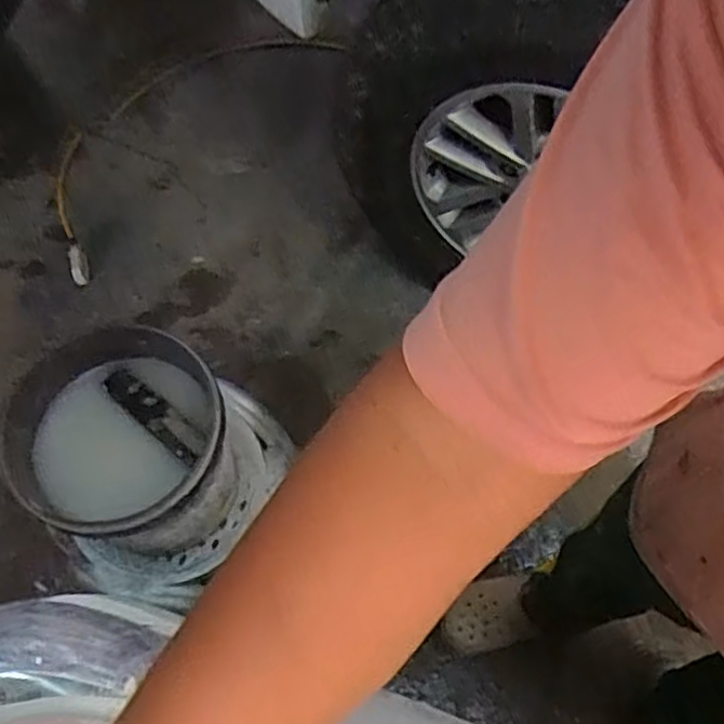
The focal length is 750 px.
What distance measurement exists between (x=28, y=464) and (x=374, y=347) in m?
1.134

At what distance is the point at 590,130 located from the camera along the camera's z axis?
245 mm

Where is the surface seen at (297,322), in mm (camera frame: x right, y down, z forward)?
(-148, -91, 1733)

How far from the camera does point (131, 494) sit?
2.683 ft

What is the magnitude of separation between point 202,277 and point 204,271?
0.59 inches

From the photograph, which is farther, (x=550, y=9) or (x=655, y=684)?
(x=655, y=684)

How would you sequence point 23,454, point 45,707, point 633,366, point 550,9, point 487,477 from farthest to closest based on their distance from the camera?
point 550,9
point 23,454
point 45,707
point 487,477
point 633,366

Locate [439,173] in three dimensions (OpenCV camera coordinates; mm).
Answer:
(145, -354, 1414)

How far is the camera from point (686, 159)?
220mm

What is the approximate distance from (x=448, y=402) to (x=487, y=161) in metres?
1.091

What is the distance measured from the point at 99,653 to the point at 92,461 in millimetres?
345

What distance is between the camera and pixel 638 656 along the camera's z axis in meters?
1.371

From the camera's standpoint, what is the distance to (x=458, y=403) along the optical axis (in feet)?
0.949

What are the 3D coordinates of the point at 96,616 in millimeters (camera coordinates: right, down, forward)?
(-209, 201, 593)

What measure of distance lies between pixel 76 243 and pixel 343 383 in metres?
0.718

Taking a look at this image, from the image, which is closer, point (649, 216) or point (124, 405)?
point (649, 216)

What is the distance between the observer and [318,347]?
177.0 centimetres

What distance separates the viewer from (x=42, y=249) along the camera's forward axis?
1729 mm

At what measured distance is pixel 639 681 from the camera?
1377 millimetres

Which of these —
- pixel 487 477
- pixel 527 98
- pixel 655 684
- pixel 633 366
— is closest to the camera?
pixel 633 366

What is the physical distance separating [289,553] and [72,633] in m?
0.328

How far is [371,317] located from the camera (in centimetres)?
178.9

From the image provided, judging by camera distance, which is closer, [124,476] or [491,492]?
[491,492]
